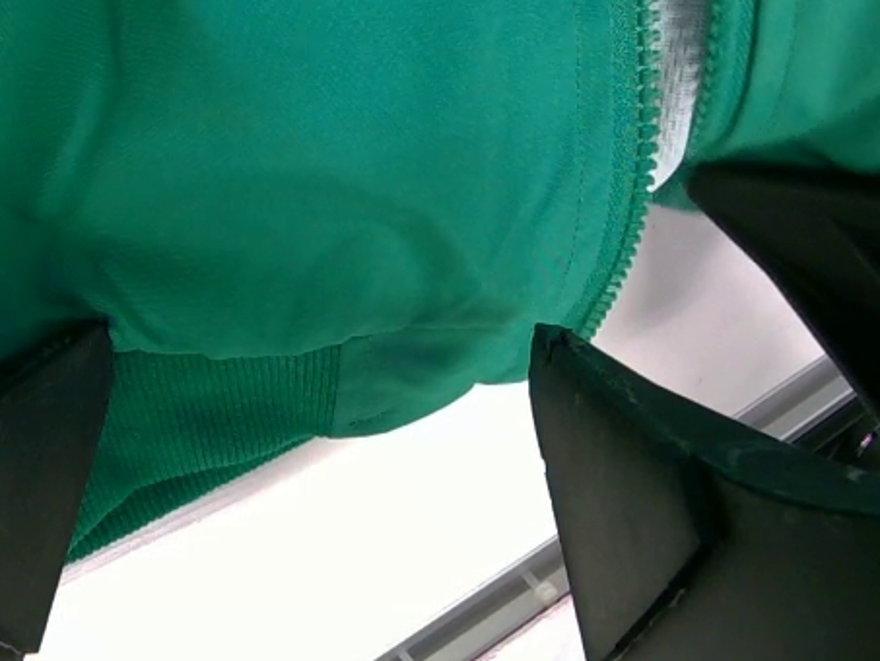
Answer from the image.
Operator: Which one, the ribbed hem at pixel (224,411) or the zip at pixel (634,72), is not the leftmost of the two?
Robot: the zip
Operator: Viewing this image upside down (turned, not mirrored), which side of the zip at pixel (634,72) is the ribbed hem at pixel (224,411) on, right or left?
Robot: right
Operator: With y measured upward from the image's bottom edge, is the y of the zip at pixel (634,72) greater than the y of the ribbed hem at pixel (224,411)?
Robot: yes
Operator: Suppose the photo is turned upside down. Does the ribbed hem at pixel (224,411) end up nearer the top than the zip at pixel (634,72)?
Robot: yes
